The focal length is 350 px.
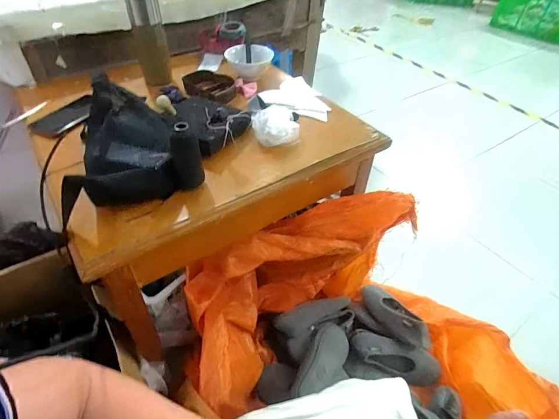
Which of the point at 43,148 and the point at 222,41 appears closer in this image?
the point at 43,148

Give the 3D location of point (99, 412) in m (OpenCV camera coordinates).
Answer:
(-0.182, 0.206, 0.347)

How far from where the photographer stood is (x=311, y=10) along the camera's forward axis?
1.268 metres

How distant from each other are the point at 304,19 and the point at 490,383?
1291 mm

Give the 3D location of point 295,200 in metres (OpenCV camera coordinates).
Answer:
(0.031, -0.017, 0.695)

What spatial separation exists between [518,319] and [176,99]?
123.6 cm

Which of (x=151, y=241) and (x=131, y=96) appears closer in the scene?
(x=151, y=241)

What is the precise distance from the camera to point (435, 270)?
1.422 m

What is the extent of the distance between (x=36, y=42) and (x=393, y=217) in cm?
93.1

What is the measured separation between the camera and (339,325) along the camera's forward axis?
0.949 meters

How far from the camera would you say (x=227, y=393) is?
706 millimetres

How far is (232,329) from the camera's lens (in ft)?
2.614

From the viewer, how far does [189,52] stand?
1.031 m

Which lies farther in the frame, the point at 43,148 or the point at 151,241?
the point at 43,148

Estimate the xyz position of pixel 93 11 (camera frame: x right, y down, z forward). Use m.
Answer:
(-0.473, -0.502, 0.878)

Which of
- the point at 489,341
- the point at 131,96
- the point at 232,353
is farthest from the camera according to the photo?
the point at 489,341

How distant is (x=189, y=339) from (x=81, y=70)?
74.1cm

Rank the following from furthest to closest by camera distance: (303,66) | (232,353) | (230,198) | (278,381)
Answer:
1. (303,66)
2. (278,381)
3. (232,353)
4. (230,198)

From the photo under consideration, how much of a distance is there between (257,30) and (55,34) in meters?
0.612

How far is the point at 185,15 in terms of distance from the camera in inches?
40.52

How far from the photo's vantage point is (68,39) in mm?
831

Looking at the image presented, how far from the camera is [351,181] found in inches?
30.69

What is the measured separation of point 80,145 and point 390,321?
0.871 meters
